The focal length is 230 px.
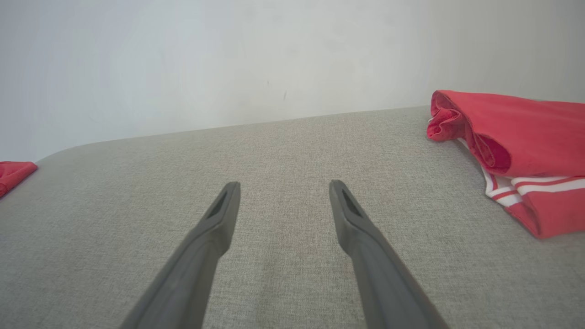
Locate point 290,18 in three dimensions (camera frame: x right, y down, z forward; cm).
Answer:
(-0.6, -32.0, 43.3)

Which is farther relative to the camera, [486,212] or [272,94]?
[272,94]

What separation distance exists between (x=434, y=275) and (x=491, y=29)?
20.39 inches

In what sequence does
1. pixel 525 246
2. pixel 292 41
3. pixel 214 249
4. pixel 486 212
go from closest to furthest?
pixel 214 249 < pixel 525 246 < pixel 486 212 < pixel 292 41

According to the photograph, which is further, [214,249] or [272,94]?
[272,94]

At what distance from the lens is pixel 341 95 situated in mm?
504

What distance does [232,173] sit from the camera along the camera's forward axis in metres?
0.251

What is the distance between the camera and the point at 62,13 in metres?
0.471

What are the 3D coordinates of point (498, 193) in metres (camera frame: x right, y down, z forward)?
(0.156, 0.010, 0.165)

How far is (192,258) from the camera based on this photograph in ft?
0.228

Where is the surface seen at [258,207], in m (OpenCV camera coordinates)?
(-0.031, 0.024, 0.202)

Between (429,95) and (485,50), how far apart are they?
0.122m

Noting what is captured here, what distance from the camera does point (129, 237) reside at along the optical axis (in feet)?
0.654

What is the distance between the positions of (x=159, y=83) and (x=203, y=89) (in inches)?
4.42

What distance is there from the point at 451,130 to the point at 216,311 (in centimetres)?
27.1

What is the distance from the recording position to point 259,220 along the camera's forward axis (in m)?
0.189

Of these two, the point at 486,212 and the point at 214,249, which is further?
the point at 486,212

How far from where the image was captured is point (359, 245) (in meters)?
0.077

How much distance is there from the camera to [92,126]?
63.5cm

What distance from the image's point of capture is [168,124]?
1.968 feet

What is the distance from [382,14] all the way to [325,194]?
0.412 meters

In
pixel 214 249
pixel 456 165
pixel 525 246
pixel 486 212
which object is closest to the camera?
pixel 214 249

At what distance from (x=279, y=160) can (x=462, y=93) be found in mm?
224
